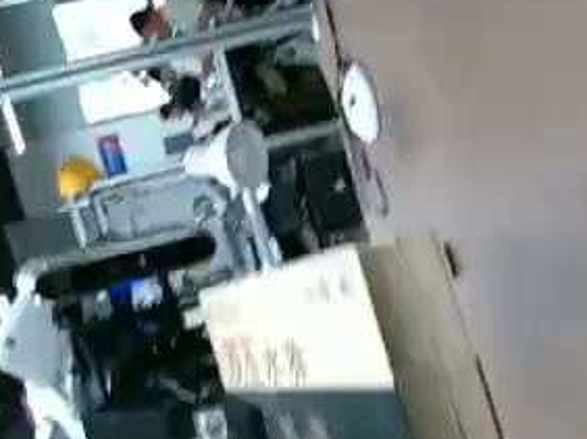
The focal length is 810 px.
camera to the point at (481, 227) distance pls
(in cm)
105.4 cm.
What depth would a depth sensor at the camera report for the point at (438, 281)? (in cm)
25.7 cm.
From the camera's point of view, is the point at (277, 32) more than 80 cm away? Yes or no?
Yes.
If I drew a straight line from the point at (481, 227) to the point at (413, 315), how long would it be? (in cm)
82.8 cm.
Distance from the point at (438, 281) to the point at (277, 32)? (in cm)
156.9 cm.
Guess how far the point at (515, 338) is from the lens. (in cm)
103.3 cm.
What's the camera depth reading for the point at (477, 21)? (in cm)
90.3 cm.
